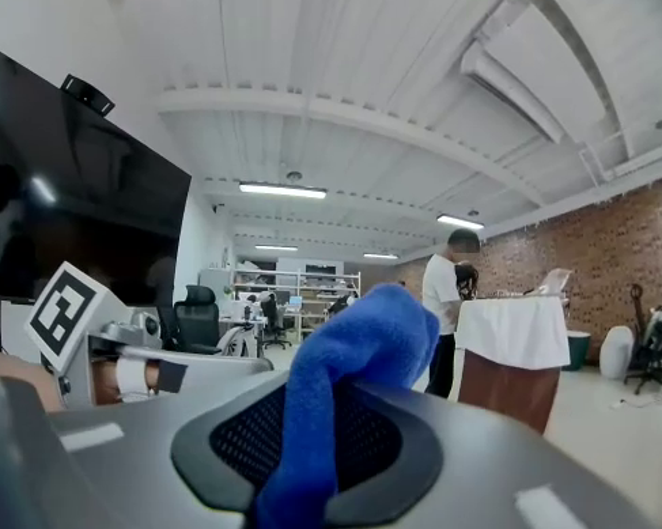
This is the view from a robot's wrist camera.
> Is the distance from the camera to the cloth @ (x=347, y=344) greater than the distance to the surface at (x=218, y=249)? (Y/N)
N
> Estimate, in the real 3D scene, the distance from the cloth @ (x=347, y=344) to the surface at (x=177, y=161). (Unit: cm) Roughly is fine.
302 centimeters or so.
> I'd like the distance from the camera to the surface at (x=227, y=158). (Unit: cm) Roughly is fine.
The camera is 249 centimeters from the surface at (x=227, y=158).
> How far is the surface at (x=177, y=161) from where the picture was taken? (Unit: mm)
The surface at (x=177, y=161) sits about 2013 millimeters away.
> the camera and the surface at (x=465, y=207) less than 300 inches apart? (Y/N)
Y
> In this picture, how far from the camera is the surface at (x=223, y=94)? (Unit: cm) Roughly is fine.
Roughly 144 centimeters from the viewpoint.
